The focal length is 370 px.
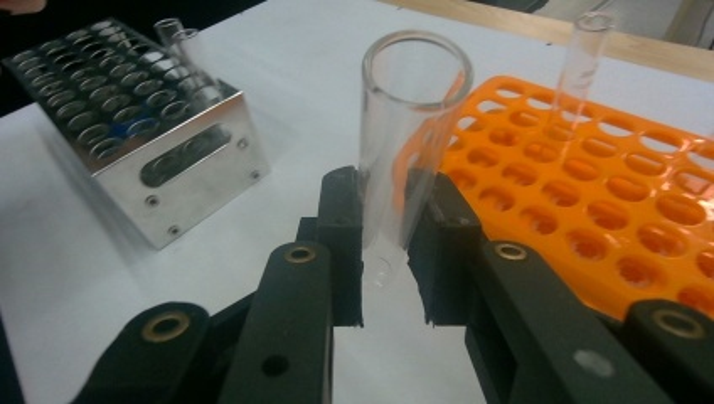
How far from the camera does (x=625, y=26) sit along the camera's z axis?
1745 mm

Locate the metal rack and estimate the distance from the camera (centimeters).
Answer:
(143, 127), 22.7 centimeters

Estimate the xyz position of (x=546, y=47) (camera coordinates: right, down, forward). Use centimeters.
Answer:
(19.3, -15.6, 36.9)

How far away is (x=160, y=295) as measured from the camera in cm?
23.1

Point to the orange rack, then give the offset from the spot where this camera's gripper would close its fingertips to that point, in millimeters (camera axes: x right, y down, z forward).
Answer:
(608, 192), offset (117, -11, 69)

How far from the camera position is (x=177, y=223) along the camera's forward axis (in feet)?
0.832

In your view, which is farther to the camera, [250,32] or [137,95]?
[250,32]

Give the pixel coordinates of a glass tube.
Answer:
(404, 142)

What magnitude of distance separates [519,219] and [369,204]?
0.397 ft

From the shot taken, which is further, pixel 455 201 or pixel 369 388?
pixel 369 388

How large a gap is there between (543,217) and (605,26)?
8.9cm

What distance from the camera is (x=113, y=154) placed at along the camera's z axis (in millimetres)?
212

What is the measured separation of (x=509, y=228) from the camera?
174mm

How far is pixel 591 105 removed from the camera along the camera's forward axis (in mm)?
226

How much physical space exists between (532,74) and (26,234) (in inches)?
17.72

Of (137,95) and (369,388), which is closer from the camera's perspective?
(369,388)

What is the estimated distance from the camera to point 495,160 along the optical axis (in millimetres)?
207

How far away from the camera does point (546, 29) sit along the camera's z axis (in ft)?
1.432

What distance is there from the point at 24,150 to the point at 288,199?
29.6 cm

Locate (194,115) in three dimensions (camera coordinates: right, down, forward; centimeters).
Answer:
(-10.2, -5.4, 23.0)
